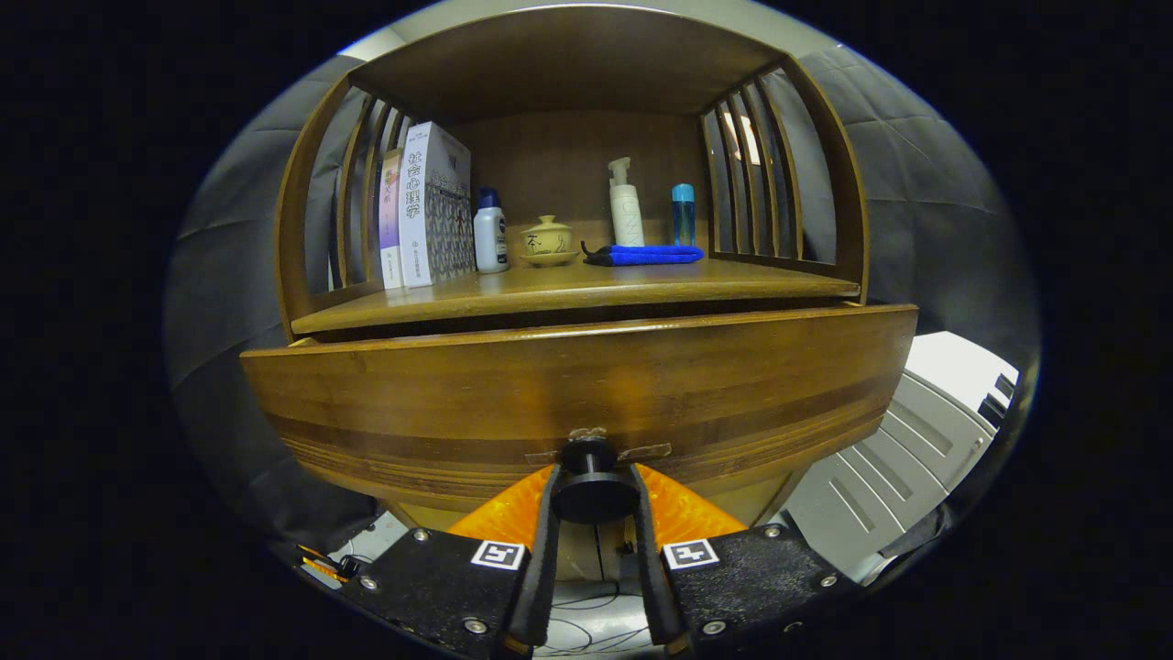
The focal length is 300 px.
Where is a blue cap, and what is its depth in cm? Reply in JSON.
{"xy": [489, 198], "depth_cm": 34.2}
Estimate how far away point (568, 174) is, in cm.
44.6
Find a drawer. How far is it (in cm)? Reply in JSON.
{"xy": [586, 385], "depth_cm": 13.0}
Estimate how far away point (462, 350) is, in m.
0.122
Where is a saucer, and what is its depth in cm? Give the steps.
Position in the image: (549, 259)
Edge pixels: (524, 260), (576, 257)
Apparent size = sqrt((576 - 524)^2 + (260 - 257)^2) = 52 px
Actual size ≈ 7.0 cm
Distance from the camera = focal length * actual size / apparent size = 300 * 7.0 / 52 = 40.4 cm
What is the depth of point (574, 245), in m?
0.487
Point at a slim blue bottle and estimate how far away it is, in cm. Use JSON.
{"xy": [683, 214], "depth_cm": 40.1}
